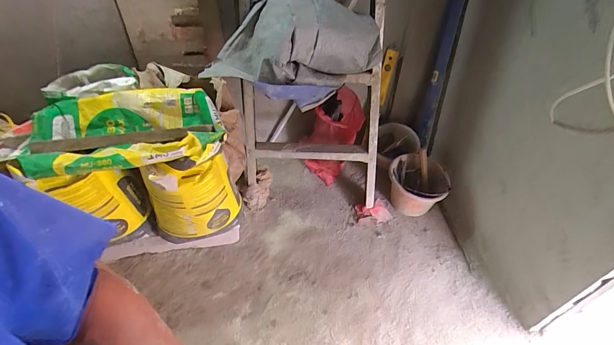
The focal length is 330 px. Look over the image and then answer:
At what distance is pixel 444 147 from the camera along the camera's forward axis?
1781mm

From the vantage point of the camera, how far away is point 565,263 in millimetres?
1024

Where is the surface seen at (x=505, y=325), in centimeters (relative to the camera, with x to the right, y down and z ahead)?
(74.1, 57.1, 123.3)

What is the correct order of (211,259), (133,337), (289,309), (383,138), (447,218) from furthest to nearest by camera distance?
1. (383,138)
2. (447,218)
3. (211,259)
4. (289,309)
5. (133,337)

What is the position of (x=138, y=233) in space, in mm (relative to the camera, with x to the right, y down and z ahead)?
(-677, 244, 1329)

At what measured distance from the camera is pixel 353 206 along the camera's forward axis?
1.616m

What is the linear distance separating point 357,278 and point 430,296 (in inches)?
11.46

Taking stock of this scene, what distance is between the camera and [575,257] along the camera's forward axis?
992 millimetres

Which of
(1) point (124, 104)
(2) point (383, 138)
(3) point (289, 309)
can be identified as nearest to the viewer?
(1) point (124, 104)

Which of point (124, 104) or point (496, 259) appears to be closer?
point (124, 104)

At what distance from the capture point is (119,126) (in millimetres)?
1141

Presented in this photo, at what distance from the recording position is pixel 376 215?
157.3cm

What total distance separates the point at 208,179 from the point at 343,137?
72.4 centimetres

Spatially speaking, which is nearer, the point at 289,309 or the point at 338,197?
the point at 289,309

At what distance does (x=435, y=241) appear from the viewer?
1481mm

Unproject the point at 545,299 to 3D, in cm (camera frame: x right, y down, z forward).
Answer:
(81.9, 43.5, 113.4)

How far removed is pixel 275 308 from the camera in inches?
50.75

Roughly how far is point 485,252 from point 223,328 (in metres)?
1.133

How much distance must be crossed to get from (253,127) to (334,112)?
1.236ft

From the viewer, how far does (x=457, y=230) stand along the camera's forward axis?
5.051ft

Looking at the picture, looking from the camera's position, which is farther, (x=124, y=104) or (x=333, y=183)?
(x=333, y=183)

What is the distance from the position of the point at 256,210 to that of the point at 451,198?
96.9cm

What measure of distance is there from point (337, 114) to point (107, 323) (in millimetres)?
1303
